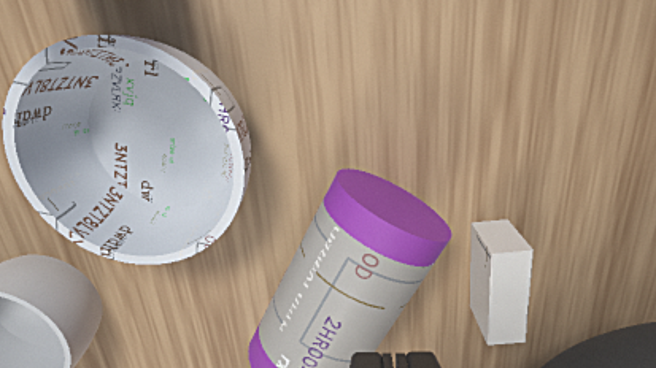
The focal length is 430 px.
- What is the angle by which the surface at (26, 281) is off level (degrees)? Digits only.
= 88
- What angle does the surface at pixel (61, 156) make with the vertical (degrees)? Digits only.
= 10
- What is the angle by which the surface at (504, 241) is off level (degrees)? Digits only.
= 90
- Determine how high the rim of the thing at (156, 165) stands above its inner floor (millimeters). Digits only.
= 45
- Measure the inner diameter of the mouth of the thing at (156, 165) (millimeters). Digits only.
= 96
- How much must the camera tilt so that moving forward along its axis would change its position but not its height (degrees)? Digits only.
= 70
